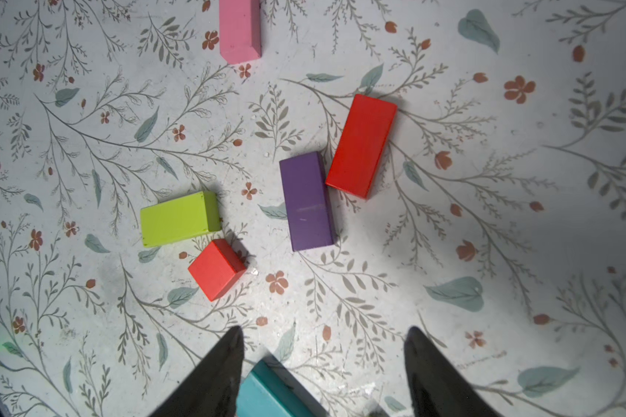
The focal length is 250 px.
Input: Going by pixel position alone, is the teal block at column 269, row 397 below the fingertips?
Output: Yes.
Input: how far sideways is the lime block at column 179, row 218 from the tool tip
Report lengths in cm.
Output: 11.2 cm left, more or less.
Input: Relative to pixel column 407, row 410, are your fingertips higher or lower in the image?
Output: In the image, the fingertips appear higher than pixel column 407, row 410.
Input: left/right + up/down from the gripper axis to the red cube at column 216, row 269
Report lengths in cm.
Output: The alignment correction needed for the red cube at column 216, row 269 in gripper coordinates is 8.0 cm left and 3.4 cm down.
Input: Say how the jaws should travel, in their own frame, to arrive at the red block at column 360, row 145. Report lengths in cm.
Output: It's 2.1 cm right, 4.5 cm up and 9.6 cm forward.
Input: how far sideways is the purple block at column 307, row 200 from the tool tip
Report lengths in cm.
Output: 1.4 cm left, more or less.
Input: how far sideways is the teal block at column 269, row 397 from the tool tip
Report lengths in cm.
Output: 3.8 cm left, more or less.
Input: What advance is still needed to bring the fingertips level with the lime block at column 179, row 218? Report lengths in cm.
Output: Something like 9.8 cm.
